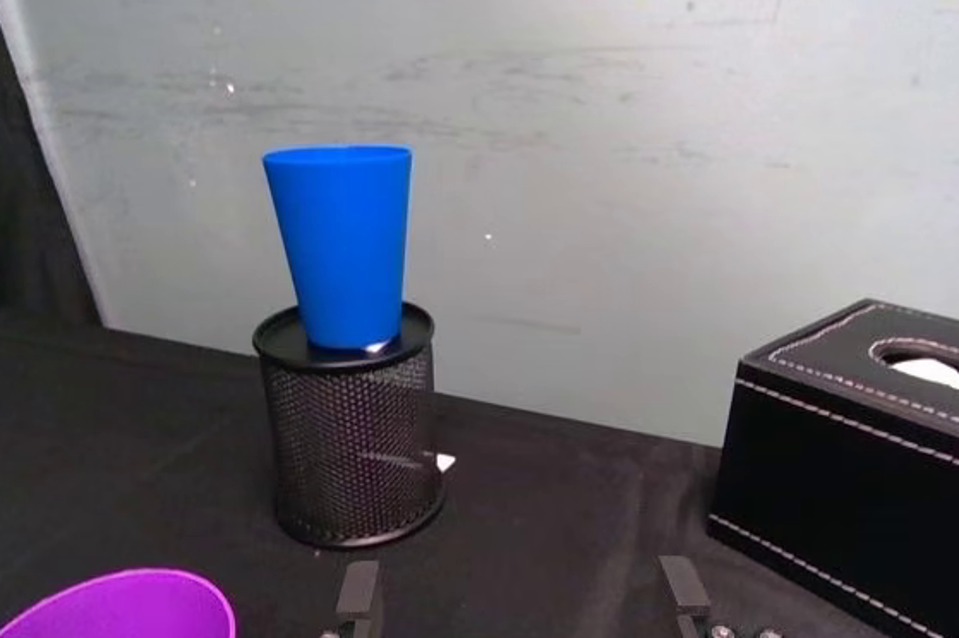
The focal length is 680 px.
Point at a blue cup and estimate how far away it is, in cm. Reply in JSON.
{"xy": [338, 196], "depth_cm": 26.5}
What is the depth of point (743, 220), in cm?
59.2
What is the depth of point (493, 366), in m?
0.77
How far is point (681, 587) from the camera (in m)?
0.15
